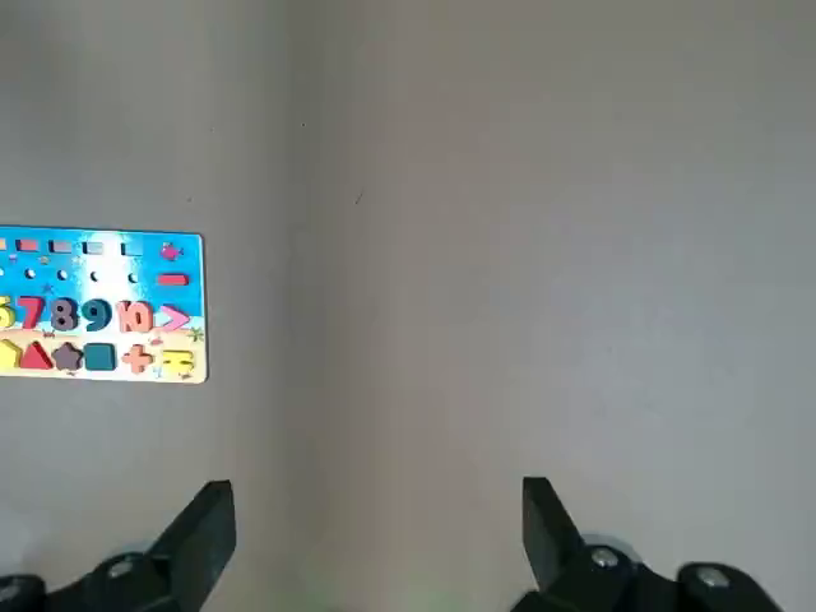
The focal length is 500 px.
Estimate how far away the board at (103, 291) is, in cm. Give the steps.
Real size ~ 17.8 cm
Edges: (101, 379), (106, 231)
Size in pixels = sqrt((106 - 101)**2 + (379 - 231)**2) = 148 px
Distance = focal length * real size / size in pixels = 500 * 17.8 / 148 = 60.1 cm
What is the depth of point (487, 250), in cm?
56.3
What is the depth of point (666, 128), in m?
0.54
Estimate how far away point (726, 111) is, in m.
0.53
